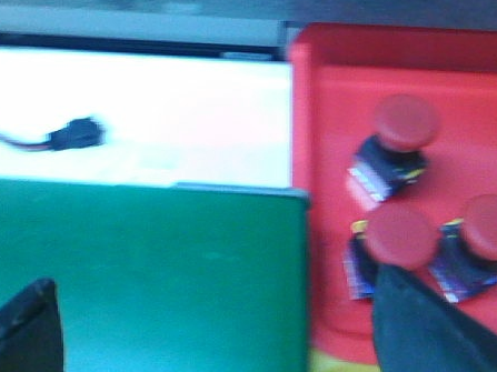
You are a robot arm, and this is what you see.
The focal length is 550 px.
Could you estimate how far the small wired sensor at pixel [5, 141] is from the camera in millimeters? 420 millimetres
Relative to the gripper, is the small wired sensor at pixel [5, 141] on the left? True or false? true
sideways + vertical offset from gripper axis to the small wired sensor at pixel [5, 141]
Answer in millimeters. left: 163 millimetres / down: 60 millimetres
